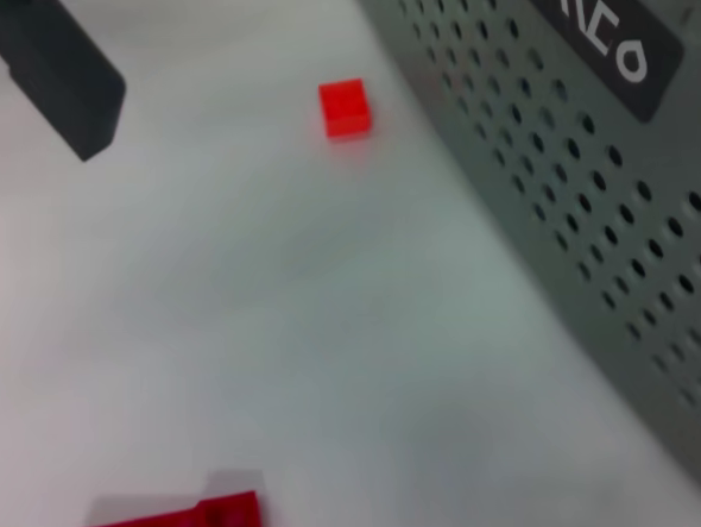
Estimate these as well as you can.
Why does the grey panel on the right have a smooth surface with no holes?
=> The grey panel isn't free of holes; it has rows of small round ones.
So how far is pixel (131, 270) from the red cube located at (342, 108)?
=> 88 millimetres
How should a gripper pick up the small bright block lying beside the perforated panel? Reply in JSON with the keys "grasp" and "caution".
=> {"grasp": "Close the fingers gently on two opposite sides of the block", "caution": "Avoid bumping the nearby perforated panel"}
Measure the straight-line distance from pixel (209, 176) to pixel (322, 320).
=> 64 millimetres
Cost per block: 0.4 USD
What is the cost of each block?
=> Each block costs 0.4 USD.
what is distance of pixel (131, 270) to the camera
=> 230 millimetres
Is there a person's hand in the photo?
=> No, no hand is visible.
